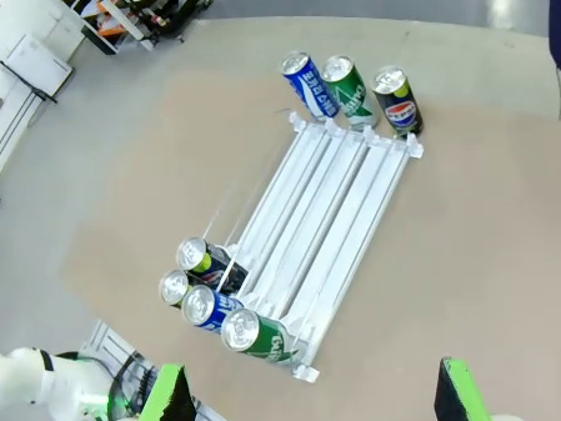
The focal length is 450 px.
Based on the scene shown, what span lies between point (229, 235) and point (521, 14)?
1.78m

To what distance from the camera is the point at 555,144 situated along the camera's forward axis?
0.56 metres

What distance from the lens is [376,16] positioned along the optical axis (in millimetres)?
2136

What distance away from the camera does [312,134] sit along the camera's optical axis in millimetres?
774

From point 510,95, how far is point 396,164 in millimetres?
1235

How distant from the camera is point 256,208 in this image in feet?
2.53

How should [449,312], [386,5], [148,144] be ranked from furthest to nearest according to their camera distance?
[386,5] > [148,144] > [449,312]

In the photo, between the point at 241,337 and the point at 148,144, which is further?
the point at 148,144

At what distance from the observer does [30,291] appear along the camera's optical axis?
102.20 inches

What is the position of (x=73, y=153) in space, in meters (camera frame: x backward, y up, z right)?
(-3.019, 0.417, -1.488)

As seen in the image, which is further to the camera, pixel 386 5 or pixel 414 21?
pixel 386 5

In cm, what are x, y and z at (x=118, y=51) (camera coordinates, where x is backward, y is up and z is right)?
(-338.9, 128.2, -133.1)

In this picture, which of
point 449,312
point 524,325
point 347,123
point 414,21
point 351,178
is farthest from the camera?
point 414,21

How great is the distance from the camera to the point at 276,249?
0.70 metres

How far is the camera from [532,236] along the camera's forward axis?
52.3 centimetres

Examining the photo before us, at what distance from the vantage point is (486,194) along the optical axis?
1.902 feet

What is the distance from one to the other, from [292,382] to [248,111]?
52.8cm

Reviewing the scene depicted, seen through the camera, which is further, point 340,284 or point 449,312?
point 340,284

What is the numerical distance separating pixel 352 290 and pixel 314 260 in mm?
79

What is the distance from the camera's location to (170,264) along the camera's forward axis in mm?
817

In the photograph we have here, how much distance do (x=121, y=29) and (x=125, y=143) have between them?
0.95 metres

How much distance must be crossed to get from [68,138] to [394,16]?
8.031 feet

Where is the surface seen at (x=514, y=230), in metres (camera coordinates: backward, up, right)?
(-0.540, -0.024, 0.304)
